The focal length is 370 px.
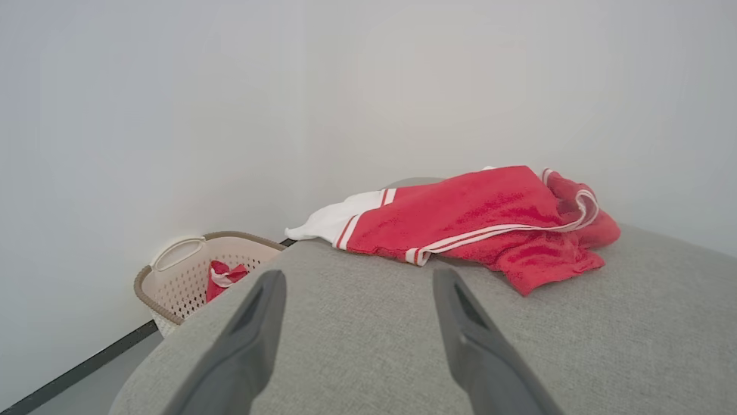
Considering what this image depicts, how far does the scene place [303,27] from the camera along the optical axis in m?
0.78

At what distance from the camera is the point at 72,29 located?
510mm

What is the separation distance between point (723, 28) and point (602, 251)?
388mm

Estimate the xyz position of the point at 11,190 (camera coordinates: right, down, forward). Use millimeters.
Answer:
(-524, -26, 522)

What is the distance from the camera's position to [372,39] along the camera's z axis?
71.9 cm

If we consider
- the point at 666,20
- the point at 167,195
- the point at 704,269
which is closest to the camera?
the point at 704,269

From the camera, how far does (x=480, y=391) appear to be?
0.07 meters

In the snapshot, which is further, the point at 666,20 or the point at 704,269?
the point at 666,20

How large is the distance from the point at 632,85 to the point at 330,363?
1.936ft

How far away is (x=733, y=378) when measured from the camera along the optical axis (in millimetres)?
226

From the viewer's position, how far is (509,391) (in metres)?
0.07

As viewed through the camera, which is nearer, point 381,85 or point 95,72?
point 95,72

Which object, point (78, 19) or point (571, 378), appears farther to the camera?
point (78, 19)

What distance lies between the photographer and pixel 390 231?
34.9 centimetres

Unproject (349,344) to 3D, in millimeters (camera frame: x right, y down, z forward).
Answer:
(-14, 94, 252)

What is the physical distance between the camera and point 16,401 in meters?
0.63

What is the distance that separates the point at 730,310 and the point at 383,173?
2.070 feet

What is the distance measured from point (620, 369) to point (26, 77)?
73.7cm

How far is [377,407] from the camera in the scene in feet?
0.71

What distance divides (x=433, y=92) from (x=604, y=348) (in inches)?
21.87

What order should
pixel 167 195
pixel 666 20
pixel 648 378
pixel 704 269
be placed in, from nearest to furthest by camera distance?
pixel 648 378
pixel 704 269
pixel 666 20
pixel 167 195

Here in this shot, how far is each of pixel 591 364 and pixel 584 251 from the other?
0.434ft

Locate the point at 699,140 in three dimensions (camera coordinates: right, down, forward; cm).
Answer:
(48.2, -9.8, 53.4)
